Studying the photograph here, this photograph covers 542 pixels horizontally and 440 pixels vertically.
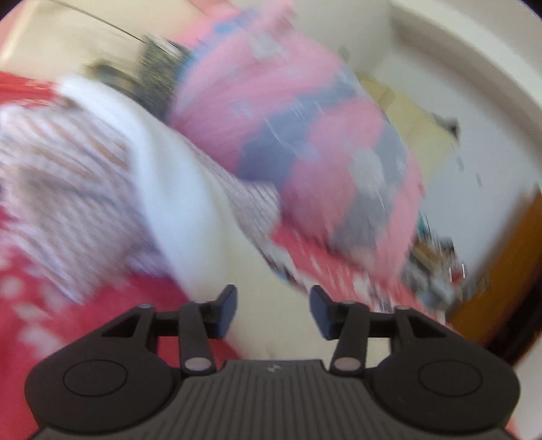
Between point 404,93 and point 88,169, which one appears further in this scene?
point 404,93

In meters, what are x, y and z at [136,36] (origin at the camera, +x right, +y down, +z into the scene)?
(-0.354, -0.512, 0.439)

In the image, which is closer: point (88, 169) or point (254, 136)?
point (88, 169)

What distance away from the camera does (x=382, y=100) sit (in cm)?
177.7

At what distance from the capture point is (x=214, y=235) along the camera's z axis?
0.198 m

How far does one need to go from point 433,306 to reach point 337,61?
81.56 inches

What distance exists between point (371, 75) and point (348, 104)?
2.180 metres

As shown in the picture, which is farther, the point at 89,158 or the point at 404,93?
the point at 404,93

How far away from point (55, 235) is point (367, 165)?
627mm

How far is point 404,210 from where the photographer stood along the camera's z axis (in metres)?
0.653

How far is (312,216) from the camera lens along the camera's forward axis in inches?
24.71

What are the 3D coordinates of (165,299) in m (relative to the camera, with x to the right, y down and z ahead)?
(-0.096, 0.059, 0.210)

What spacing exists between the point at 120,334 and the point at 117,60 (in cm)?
68.8

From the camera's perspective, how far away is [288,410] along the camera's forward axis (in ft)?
0.142

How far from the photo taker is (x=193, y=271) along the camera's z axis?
0.181 m

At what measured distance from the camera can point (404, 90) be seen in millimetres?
2061

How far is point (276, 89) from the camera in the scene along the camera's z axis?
1.632 feet

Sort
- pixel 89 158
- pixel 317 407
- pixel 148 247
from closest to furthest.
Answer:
pixel 317 407, pixel 89 158, pixel 148 247

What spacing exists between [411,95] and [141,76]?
2.567 m

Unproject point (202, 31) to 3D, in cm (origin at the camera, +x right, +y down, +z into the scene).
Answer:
(-17.8, -51.1, 47.5)

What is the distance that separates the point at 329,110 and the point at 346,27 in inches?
54.46

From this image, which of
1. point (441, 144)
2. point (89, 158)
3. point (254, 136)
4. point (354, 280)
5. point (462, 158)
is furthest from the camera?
point (462, 158)

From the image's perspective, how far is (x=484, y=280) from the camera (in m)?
1.615
